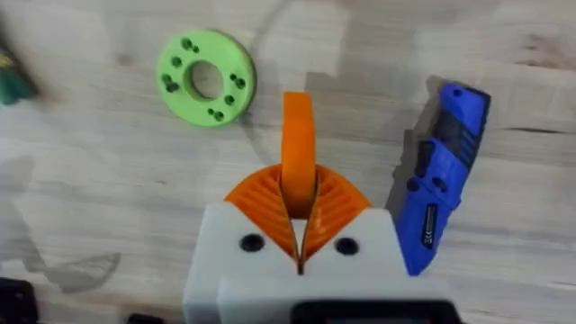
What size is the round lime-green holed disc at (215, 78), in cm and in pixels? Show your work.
Physical span ≈ 9.1 cm
Endpoints: (157, 78), (255, 78)
Span in pixels = 255 - 157 = 98 px
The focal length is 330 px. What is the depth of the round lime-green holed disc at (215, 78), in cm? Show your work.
Distance from the camera = focal length × physical span / span in pixels = 330 × 9.1 / 98 = 30.6 cm
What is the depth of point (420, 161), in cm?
31.5
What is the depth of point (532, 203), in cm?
35.1
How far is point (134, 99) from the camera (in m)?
0.336
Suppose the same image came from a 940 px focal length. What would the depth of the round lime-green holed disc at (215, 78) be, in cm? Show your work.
Distance from the camera = focal length × physical span / span in pixels = 940 × 9.1 / 98 = 87.3 cm
